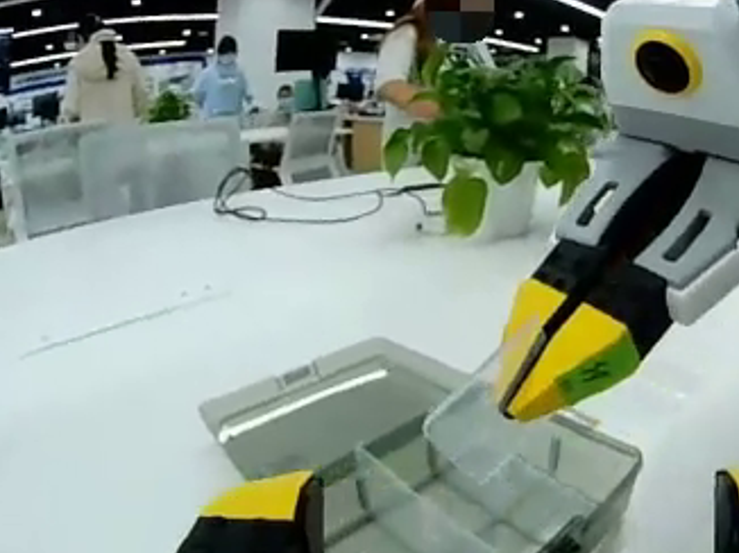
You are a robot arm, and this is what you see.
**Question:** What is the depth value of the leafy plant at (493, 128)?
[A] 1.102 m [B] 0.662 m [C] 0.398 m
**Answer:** B

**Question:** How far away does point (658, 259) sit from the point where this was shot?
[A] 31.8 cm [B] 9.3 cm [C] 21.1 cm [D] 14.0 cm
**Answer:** D

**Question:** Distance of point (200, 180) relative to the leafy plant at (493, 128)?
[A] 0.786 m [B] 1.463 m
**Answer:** A

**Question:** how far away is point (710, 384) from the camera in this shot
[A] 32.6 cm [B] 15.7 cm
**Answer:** A

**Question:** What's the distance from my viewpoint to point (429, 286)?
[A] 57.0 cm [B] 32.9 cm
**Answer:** A

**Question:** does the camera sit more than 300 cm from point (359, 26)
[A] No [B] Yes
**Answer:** B

